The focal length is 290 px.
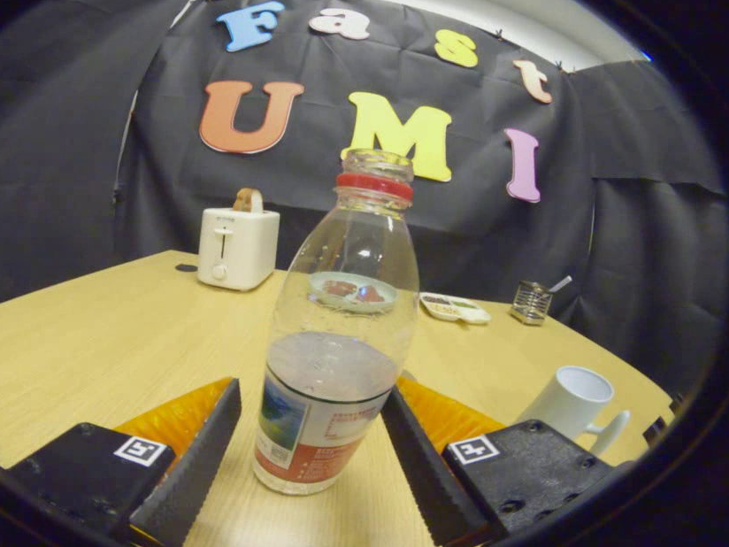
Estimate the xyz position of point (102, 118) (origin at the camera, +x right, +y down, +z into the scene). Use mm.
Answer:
(-748, -552, 464)

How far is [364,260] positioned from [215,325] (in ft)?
1.019

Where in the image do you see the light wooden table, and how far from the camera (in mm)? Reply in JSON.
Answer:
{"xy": [88, 338], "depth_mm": 206}

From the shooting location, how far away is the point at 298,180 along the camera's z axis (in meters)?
0.738

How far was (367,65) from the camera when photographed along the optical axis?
0.732 m

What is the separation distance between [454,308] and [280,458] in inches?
21.33

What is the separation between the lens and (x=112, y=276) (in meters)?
0.375

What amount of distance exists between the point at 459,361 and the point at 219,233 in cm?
45.4

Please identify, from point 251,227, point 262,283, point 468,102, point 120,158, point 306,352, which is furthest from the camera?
point 468,102

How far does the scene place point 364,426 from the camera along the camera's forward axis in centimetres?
11.9

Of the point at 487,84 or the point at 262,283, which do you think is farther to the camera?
the point at 487,84

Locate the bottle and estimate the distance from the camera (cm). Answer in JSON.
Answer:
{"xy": [335, 347], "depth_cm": 10.3}

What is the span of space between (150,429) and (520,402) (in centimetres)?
38.3

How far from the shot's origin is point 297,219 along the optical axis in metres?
0.751

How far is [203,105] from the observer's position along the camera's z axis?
2.141ft

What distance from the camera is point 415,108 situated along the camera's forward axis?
780mm

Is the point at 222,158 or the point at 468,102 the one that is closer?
the point at 222,158

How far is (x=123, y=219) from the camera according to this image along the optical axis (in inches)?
26.40

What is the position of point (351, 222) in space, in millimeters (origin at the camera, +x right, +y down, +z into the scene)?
(-4, -22, 107)
